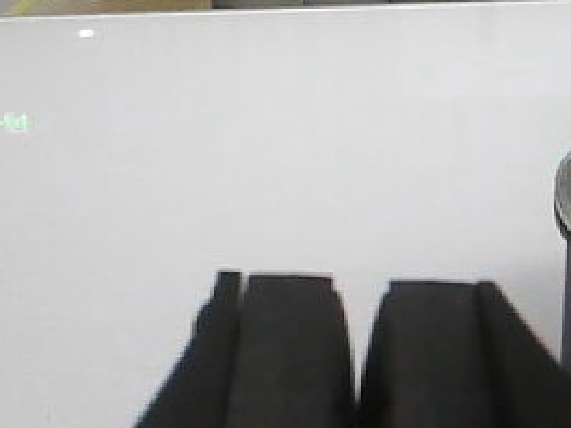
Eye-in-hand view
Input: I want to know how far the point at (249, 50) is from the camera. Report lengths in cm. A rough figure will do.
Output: ~80 cm
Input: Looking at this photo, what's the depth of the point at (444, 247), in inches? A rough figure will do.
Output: ~21 in
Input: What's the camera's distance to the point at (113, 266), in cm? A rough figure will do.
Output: ~53 cm
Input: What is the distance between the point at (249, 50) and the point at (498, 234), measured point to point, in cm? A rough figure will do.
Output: ~33 cm
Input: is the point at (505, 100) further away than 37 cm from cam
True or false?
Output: True
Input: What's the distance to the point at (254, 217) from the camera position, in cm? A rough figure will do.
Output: ~56 cm
